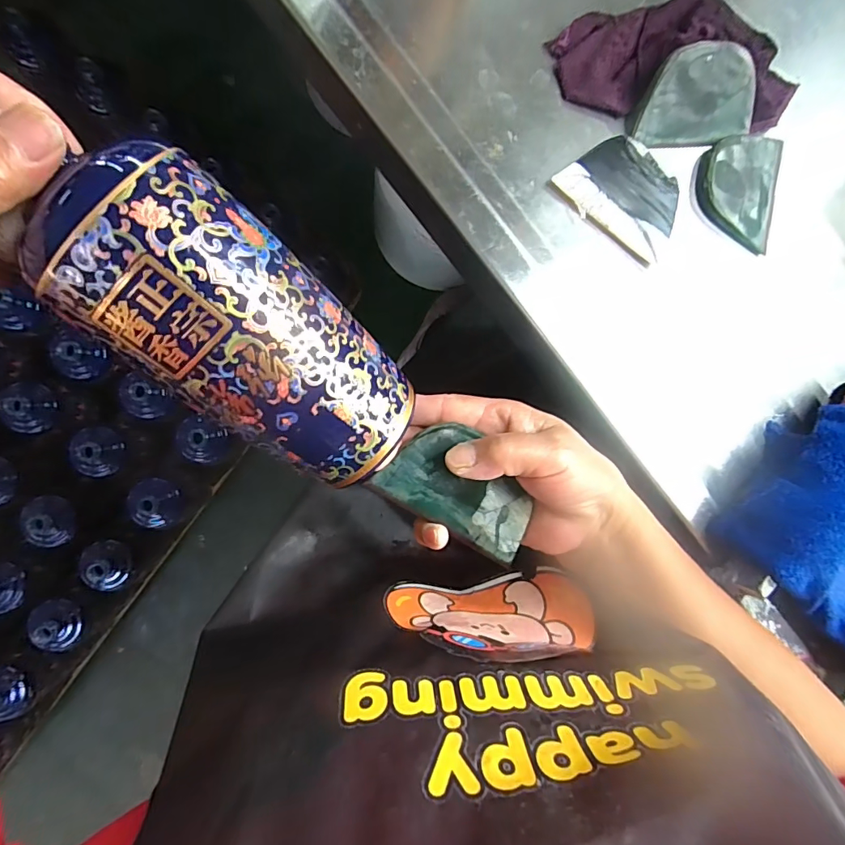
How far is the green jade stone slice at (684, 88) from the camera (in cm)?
30.4
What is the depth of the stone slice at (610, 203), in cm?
30.0
